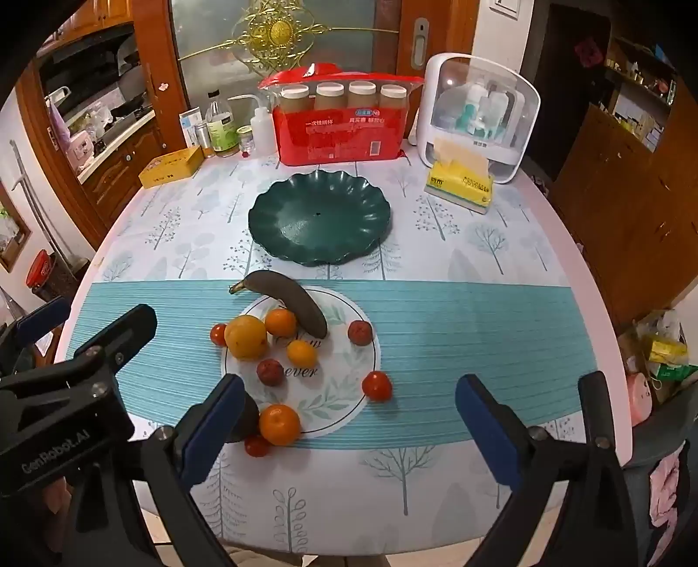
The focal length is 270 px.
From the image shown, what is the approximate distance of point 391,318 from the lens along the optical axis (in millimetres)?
354

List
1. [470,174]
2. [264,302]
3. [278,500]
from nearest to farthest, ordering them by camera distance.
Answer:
[278,500] → [264,302] → [470,174]

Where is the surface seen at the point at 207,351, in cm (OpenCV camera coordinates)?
(-19.3, 7.0, 32.1)

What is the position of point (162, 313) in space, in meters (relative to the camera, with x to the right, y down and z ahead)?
(-0.299, 0.021, 0.347)

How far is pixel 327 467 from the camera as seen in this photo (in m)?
0.253

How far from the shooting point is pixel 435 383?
30.8 centimetres

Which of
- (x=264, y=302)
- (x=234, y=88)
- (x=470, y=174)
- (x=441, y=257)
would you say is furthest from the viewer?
(x=234, y=88)

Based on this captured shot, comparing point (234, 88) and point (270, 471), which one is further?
point (234, 88)

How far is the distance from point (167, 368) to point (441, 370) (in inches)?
14.67

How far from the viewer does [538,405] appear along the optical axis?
0.929 feet

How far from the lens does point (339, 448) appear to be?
26.6 centimetres

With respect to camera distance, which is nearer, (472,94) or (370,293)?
(370,293)

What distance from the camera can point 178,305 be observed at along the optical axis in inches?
13.98

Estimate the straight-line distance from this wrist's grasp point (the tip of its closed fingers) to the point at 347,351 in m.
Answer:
0.202

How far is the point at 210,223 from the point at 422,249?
397mm

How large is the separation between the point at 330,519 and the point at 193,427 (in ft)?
0.812

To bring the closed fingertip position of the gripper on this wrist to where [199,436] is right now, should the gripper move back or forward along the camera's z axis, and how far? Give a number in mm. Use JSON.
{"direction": "back", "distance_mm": 58}

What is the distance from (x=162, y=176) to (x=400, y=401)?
76.5cm

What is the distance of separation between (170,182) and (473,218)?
2.463ft

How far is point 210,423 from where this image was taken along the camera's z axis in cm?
8.1

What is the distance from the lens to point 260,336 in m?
0.296

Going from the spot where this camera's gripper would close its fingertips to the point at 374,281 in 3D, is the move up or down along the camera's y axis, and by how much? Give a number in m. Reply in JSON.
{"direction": "up", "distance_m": 0.063}

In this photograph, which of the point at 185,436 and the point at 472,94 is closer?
the point at 185,436

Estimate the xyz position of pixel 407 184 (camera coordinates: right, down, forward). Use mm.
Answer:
(122, -247, 522)

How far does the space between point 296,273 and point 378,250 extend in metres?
0.133

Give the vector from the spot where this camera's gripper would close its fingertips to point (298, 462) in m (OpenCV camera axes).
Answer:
(-0.059, 0.146, 0.126)

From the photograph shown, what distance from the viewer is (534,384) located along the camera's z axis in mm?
300
